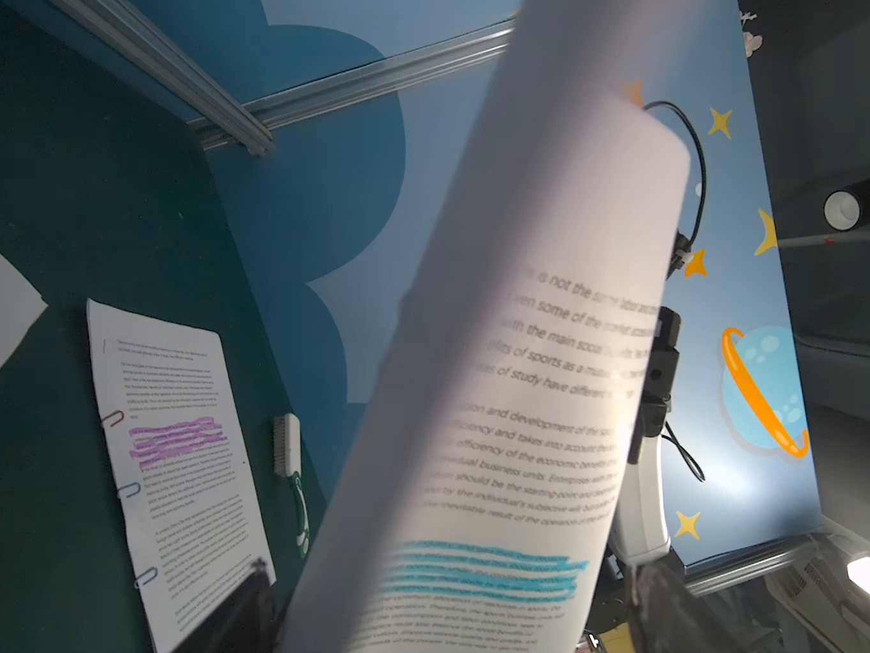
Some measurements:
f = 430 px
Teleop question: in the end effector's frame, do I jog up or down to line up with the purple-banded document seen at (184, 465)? down
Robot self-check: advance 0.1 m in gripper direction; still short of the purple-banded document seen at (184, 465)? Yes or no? yes
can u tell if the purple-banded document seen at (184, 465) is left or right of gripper left
